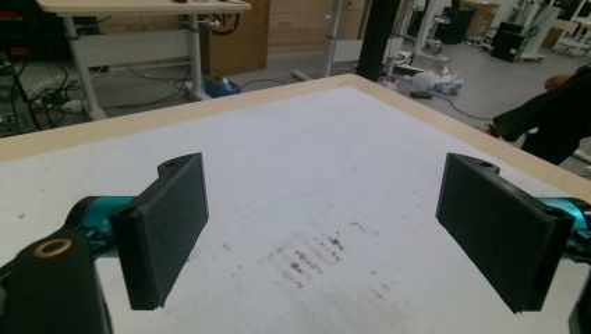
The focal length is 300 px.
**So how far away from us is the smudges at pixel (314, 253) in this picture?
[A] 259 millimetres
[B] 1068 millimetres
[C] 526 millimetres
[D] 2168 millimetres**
[A]

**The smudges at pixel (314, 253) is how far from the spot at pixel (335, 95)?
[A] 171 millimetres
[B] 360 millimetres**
[B]

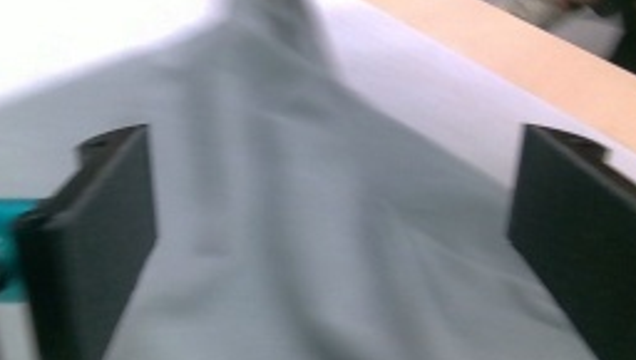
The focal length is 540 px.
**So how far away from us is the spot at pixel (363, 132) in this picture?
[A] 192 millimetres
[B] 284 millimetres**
[B]

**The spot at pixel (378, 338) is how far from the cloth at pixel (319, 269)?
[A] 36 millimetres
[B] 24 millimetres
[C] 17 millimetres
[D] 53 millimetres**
[A]

